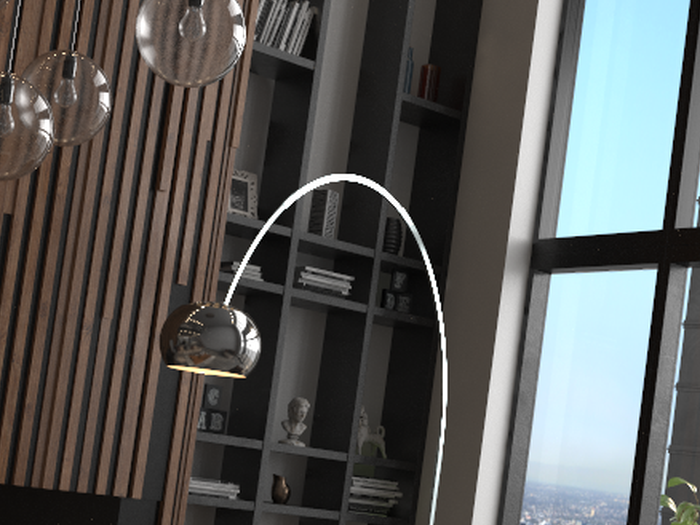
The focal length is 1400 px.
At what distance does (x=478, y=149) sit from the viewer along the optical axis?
23.9ft

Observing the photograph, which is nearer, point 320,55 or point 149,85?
point 149,85

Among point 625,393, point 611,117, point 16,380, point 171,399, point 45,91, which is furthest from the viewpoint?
point 611,117

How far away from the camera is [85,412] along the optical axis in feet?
19.2

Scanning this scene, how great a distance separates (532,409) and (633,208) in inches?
43.4

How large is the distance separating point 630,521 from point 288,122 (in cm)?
251

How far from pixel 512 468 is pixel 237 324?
299 centimetres

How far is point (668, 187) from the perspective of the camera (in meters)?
6.44

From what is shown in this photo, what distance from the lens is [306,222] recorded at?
717 cm

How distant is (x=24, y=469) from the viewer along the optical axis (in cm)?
563

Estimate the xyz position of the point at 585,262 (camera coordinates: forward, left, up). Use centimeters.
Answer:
(676, -112, -1)

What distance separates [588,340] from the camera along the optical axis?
6780 millimetres

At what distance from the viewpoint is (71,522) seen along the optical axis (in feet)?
19.5

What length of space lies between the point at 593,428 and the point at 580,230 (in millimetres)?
1000

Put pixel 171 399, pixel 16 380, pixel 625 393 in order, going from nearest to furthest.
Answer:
pixel 16 380
pixel 171 399
pixel 625 393

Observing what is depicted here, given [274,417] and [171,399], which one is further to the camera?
[274,417]

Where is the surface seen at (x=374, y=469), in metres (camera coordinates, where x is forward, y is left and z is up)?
(7.37, -0.13, -1.10)

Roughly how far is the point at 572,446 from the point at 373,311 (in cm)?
118

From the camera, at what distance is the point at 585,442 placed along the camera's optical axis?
6.66 meters

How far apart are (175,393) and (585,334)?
2.04 meters

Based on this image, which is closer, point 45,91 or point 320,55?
point 45,91

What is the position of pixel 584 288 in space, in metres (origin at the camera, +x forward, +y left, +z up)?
(6.87, -1.14, -0.13)

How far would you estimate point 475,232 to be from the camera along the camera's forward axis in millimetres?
7181
